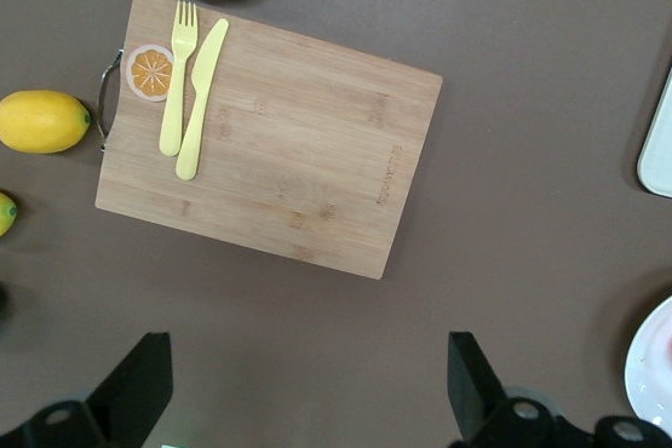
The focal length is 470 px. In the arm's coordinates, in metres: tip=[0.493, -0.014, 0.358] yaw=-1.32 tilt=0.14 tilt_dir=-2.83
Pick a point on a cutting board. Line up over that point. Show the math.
Cutting board: pixel (288, 160)
Where the gripper would land: (328, 151)
Offset right in the picture ≈ -0.042 m
Offset up in the picture ≈ -0.009 m
Picture right, in the arm's axes = (cos(yaw), sin(yaw)) = (cos(-1.32), sin(-1.32)) = (0.248, -0.969)
Picture up, in the arm's axes = (-sin(yaw), cos(yaw)) = (0.969, 0.248)
Move = offset right * picture right + offset up * picture up = -0.042 * (0.248, -0.969) + (-0.009) * (0.969, 0.248) = (-0.019, 0.038) m
New position = tip + move = (0.493, -0.014) + (-0.019, 0.038) = (0.474, 0.024) m
Distance to move = sqrt((-0.019)^2 + 0.038^2) = 0.042 m
Lined up to begin with (within 0.02 m)? 0.042 >= 0.02, so no
